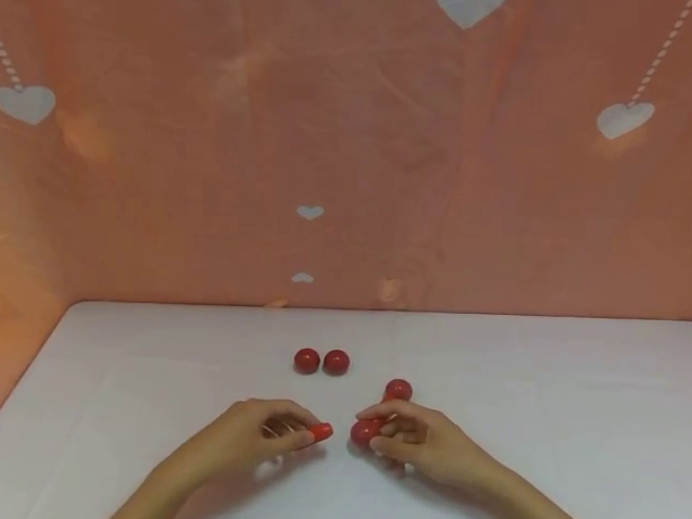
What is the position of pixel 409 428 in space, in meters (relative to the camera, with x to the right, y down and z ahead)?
(0.073, 0.218, 0.590)

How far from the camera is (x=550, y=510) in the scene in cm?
45.9

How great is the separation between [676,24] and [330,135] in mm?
325

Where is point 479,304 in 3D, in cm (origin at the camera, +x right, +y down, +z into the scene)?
(19.7, 7.4, 76.7)

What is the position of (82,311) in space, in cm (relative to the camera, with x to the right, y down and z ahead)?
(-40.3, 8.9, 77.2)

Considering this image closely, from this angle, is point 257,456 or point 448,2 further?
point 257,456

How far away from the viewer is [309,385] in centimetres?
66.0

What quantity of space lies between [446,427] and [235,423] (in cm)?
21.8

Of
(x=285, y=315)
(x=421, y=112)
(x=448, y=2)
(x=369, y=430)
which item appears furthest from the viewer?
(x=285, y=315)

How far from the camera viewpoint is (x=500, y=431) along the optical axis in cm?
60.6

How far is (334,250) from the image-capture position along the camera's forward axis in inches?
26.23

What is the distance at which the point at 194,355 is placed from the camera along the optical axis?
69.0 centimetres

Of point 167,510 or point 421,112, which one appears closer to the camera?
point 167,510

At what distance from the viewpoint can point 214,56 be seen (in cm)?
46.3

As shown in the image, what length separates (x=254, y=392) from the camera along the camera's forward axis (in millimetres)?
648

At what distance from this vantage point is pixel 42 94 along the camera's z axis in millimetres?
513

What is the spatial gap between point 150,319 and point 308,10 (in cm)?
53.1

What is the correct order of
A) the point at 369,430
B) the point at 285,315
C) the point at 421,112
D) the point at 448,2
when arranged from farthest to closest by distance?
1. the point at 285,315
2. the point at 369,430
3. the point at 421,112
4. the point at 448,2

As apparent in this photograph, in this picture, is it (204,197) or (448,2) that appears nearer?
(448,2)

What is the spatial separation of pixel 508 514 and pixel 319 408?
248 millimetres

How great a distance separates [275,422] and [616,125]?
50.4 centimetres

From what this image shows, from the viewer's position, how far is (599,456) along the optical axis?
58.6cm

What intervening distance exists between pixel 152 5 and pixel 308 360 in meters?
0.47
